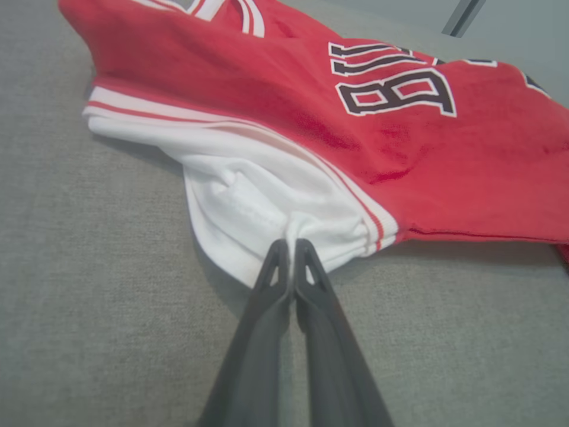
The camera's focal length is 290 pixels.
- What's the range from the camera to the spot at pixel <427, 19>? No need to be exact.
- About 68 cm
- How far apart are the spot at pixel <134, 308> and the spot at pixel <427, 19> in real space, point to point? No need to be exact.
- About 85 cm
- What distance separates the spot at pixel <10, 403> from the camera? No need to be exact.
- About 9 cm
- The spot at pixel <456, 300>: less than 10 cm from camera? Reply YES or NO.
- NO
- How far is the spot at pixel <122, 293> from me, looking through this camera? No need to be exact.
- About 11 cm
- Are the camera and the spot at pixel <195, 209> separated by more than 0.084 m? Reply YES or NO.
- YES
